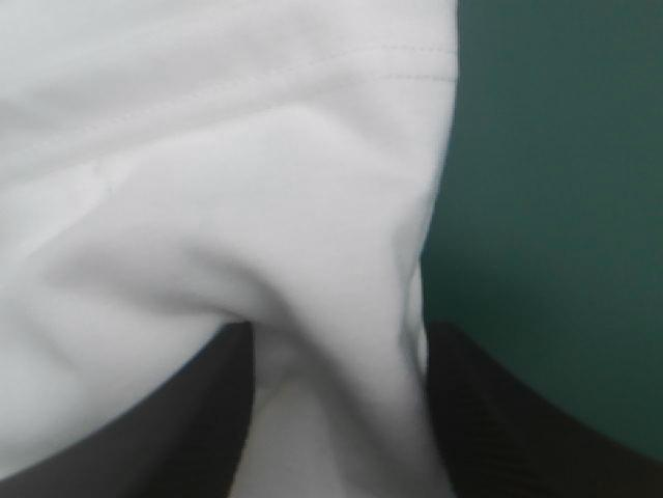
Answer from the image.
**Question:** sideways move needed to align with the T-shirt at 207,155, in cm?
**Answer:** 3.2 cm to the left

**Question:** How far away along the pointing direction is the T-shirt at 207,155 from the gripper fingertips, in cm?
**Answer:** 2.3 cm

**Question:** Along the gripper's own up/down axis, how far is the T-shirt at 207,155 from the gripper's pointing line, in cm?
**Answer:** 4.4 cm up

